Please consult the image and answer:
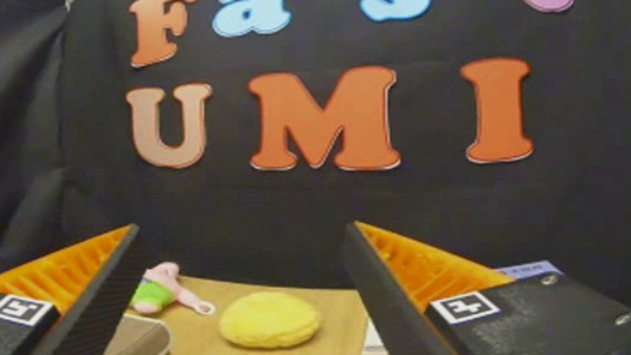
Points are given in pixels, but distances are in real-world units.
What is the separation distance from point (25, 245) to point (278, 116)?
885 millimetres

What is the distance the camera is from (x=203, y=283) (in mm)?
895

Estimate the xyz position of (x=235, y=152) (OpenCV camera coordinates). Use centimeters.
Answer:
(-19.1, -6.5, 93.1)

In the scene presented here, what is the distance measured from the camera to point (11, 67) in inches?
32.05

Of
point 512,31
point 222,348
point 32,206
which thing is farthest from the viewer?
point 32,206

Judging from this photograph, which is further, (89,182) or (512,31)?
(89,182)

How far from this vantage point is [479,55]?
2.672ft

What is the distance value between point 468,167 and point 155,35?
900 millimetres

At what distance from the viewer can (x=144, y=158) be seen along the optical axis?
38.59 inches

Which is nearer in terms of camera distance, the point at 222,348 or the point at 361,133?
the point at 222,348

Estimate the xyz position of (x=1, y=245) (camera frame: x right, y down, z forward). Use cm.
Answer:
(-89.5, 29.8, 88.6)

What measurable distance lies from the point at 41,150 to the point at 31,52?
344mm

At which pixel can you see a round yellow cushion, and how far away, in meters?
(270, 319), 0.603 meters

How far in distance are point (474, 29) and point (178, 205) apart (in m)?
0.884

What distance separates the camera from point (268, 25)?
0.893 meters

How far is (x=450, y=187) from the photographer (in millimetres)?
851

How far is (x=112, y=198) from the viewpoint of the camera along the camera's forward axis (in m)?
1.008

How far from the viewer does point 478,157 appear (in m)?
0.841
